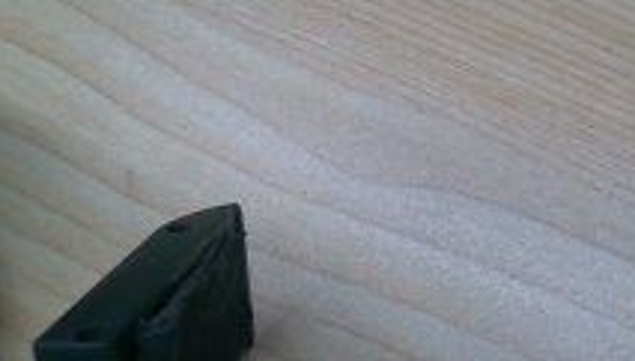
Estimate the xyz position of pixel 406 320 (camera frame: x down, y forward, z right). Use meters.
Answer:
(0.023, 0.103, 0.014)

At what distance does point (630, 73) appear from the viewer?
12.0 cm

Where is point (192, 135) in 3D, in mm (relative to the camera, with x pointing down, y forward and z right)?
(-8, 128, -23)

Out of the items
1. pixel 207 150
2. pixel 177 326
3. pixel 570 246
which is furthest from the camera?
pixel 207 150

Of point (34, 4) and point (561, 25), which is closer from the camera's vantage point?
point (561, 25)

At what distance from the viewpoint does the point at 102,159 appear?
5.06 inches

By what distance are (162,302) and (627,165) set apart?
0.084m

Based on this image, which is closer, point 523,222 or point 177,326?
point 177,326

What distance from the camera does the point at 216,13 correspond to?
144mm

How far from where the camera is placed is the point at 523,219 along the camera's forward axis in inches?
4.27

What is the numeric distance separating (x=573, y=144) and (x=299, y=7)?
0.212 ft

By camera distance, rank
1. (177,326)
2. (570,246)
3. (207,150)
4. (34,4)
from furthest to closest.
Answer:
(34,4), (207,150), (570,246), (177,326)

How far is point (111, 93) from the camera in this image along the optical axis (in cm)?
13.6

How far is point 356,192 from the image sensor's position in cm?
11.7

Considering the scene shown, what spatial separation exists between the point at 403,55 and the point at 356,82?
0.038ft

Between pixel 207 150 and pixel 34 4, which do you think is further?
pixel 34 4

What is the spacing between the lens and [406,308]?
104 mm

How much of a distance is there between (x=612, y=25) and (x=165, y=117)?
9.2 centimetres

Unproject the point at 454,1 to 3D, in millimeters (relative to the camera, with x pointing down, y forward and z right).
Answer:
(-38, 136, 29)

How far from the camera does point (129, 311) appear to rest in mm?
65

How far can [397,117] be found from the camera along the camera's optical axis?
0.123 metres

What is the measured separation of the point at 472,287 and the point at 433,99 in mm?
39

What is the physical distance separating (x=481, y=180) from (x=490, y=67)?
26 millimetres
